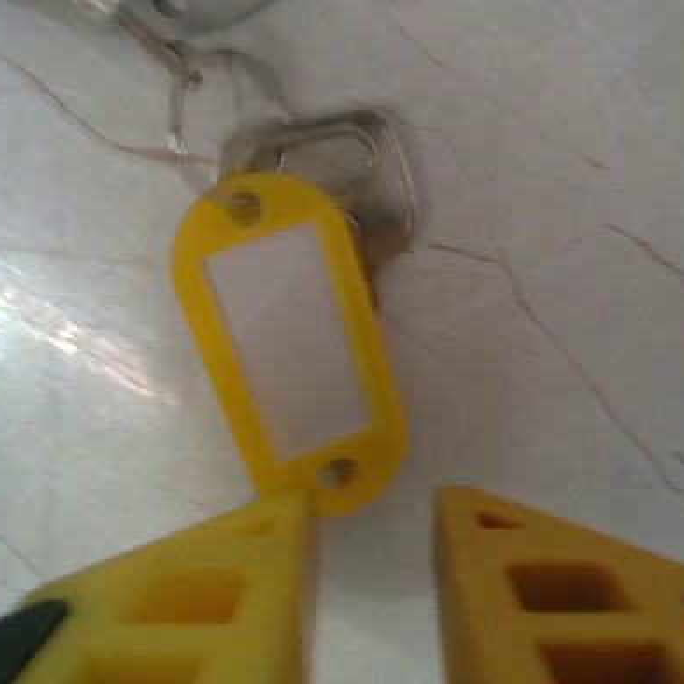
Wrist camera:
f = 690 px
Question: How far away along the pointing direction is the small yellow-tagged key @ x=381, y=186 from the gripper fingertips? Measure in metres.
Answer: 0.016m.

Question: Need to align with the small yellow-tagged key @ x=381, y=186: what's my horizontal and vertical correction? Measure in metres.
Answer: Right 0.001m and up 0.043m.

